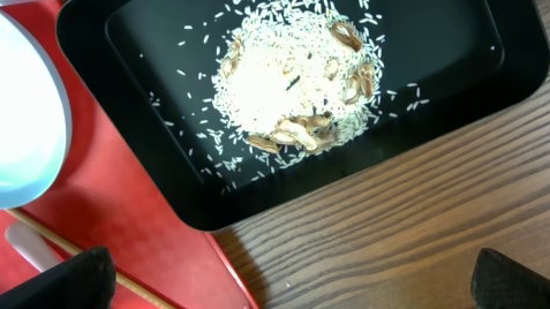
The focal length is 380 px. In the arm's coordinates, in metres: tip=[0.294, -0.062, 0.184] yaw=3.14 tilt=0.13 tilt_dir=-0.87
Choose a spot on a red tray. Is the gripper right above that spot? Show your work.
Red tray: pixel (103, 208)
Spot straight below the gripper: (316, 93)
Gap right in the picture: about -0.189 m
Gap up in the picture: about -0.112 m
Picture right, in the arm's axes = (cos(yaw), sin(yaw)) = (cos(3.14), sin(3.14)) = (-1.000, 0.002)
Picture up, in the arm's axes = (-sin(yaw), cos(yaw)) = (-0.002, -1.000)
Move = gap right * picture right + gap up * picture up = -0.189 * (-1.000, 0.002) + (-0.112) * (-0.002, -1.000) = (0.189, 0.112) m
Goal = tip + move = (0.294, -0.062) + (0.189, 0.112) = (0.483, 0.050) m
Distance to move = sqrt(0.189^2 + 0.112^2) = 0.220 m
Lined up (within 0.02 m)? 0.220 >= 0.02, so no
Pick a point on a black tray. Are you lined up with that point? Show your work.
Black tray: pixel (466, 47)
Spot straight below the gripper: (316, 93)
Gap right in the picture: about 0.101 m
Gap up in the picture: about 0.034 m
Picture right, in the arm's axes = (cos(yaw), sin(yaw)) = (cos(3.14), sin(3.14)) = (-1.000, 0.002)
Picture up, in the arm's axes = (-sin(yaw), cos(yaw)) = (-0.002, -1.000)
Move = gap right * picture right + gap up * picture up = 0.101 * (-1.000, 0.002) + 0.034 * (-0.002, -1.000) = (-0.101, -0.034) m
Goal = tip + move = (0.294, -0.062) + (-0.101, -0.034) = (0.193, -0.096) m
Distance to move = sqrt((-0.101)^2 + (-0.034)^2) = 0.107 m
Lined up (within 0.02 m)? 0.107 >= 0.02, so no
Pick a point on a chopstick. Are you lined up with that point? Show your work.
Chopstick: pixel (15, 211)
Spot straight below the gripper: (316, 93)
Gap right in the picture: about -0.277 m
Gap up in the picture: about -0.121 m
Picture right, in the arm's axes = (cos(yaw), sin(yaw)) = (cos(3.14), sin(3.14)) = (-1.000, 0.002)
Picture up, in the arm's axes = (-sin(yaw), cos(yaw)) = (-0.002, -1.000)
Move = gap right * picture right + gap up * picture up = -0.277 * (-1.000, 0.002) + (-0.121) * (-0.002, -1.000) = (0.277, 0.120) m
Goal = tip + move = (0.294, -0.062) + (0.277, 0.120) = (0.571, 0.058) m
Distance to move = sqrt(0.277^2 + 0.120^2) = 0.302 m
Lined up (within 0.02 m)? 0.302 >= 0.02, so no
